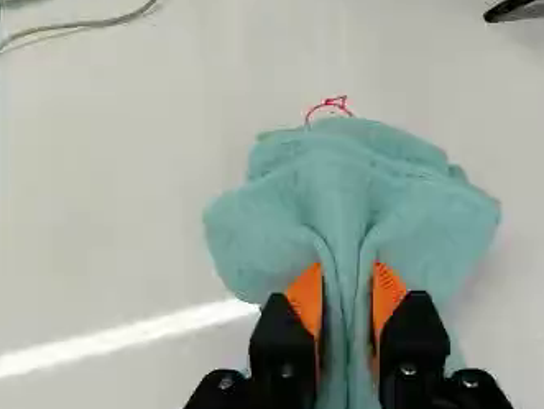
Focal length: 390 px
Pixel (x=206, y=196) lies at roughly 31 cm from the camera.
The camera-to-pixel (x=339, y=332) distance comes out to 17 cm.
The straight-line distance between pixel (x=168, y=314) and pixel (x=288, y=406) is 19 cm.
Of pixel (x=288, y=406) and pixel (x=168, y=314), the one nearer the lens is pixel (x=288, y=406).
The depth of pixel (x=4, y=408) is 28 cm.
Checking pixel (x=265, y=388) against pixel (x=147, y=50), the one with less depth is pixel (x=265, y=388).
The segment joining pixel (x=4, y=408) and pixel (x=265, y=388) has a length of 24 cm.
